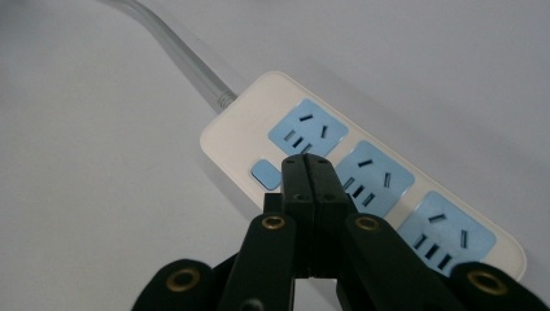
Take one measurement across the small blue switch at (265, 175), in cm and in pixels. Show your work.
True size ≈ 1.1 cm
Endpoints: (260, 182), (274, 167)
Apparent size = √((274 - 260)² + (182 - 167)²) = 21 px
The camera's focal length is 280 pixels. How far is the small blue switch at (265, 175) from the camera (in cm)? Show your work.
Distance from the camera = focal length × true size / apparent size = 280 × 1.1 / 21 = 14.7 cm
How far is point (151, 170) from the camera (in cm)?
20.0
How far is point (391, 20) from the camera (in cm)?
21.0
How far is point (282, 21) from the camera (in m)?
0.228
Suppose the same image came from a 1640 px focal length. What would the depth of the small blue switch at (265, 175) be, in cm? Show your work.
Distance from the camera = focal length × true size / apparent size = 1640 × 1.1 / 21 = 85.9 cm
